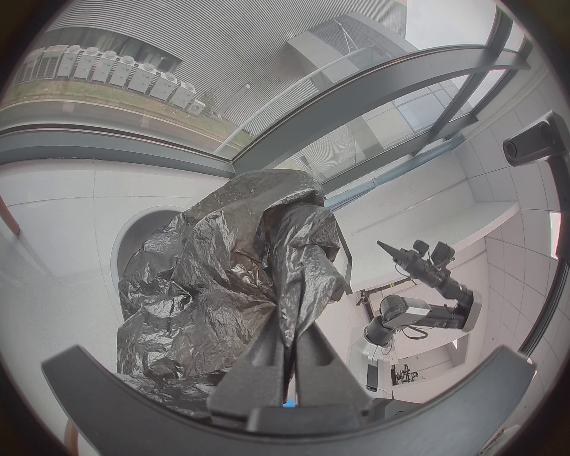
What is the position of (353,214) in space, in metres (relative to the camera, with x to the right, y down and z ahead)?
(1.270, -0.262, 2.739)

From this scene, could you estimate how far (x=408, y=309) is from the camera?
0.318 m

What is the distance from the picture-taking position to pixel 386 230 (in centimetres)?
248.4

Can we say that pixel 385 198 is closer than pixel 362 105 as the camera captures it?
No

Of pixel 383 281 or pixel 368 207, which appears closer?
pixel 383 281

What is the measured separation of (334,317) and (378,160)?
1.905m

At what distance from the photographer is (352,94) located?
0.506m

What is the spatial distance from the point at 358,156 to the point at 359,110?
125.6 centimetres

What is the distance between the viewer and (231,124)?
582 millimetres

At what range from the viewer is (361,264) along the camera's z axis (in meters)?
2.298

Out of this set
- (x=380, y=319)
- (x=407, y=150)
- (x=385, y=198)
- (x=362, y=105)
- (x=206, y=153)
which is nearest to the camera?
(x=380, y=319)

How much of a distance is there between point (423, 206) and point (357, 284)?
185.6cm

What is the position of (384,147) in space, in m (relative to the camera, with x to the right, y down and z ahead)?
(1.227, -0.995, 1.568)

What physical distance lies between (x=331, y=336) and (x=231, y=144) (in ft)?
5.051

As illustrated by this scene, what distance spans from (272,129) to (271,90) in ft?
0.706

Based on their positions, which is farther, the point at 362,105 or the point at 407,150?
the point at 407,150

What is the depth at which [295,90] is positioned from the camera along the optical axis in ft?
1.677

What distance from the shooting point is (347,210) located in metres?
2.765

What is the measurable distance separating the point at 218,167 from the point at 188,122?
0.266m

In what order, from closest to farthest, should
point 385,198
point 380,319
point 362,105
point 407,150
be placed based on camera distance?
point 380,319
point 362,105
point 407,150
point 385,198

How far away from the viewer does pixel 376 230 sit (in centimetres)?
258.3

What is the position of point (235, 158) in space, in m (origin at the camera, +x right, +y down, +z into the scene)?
(-0.280, -0.392, 0.801)

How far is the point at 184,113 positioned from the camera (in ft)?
1.376
